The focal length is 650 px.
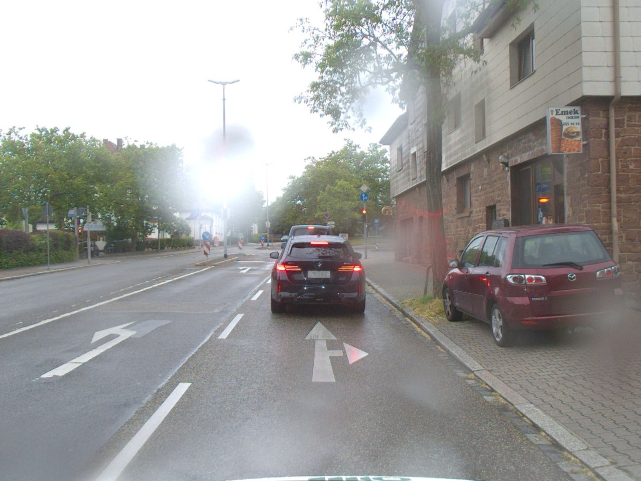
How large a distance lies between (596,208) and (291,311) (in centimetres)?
618

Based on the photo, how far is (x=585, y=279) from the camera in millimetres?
8070

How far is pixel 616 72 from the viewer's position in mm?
12294

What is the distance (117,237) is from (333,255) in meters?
55.6

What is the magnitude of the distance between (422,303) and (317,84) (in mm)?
5180

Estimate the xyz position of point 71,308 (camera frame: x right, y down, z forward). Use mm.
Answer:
(-5198, 1338, 13544)

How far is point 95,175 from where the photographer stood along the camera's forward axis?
6322 cm

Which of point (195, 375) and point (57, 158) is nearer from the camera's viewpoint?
point (195, 375)

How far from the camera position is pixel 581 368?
7.47m

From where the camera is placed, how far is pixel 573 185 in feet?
43.9

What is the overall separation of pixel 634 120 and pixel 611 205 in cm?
168

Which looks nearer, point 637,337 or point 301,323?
point 637,337

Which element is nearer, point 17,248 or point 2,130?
point 17,248

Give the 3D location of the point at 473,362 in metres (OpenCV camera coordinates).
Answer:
(1.87, 1.42, 7.89)

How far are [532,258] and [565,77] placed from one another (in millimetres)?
6405

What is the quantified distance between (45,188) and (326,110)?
185 feet

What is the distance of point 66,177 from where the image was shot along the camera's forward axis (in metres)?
59.9

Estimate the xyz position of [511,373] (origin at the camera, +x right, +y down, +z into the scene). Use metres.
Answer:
(2.32, 1.54, 7.85)

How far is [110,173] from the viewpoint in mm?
63008

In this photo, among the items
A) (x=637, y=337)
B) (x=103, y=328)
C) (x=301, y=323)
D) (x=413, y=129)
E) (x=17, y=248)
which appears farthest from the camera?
(x=17, y=248)

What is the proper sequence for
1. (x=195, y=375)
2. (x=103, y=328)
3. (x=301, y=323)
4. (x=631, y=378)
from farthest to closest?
1. (x=301, y=323)
2. (x=103, y=328)
3. (x=195, y=375)
4. (x=631, y=378)

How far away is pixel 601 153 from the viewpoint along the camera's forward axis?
12.5 metres

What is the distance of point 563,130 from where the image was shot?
12582 millimetres
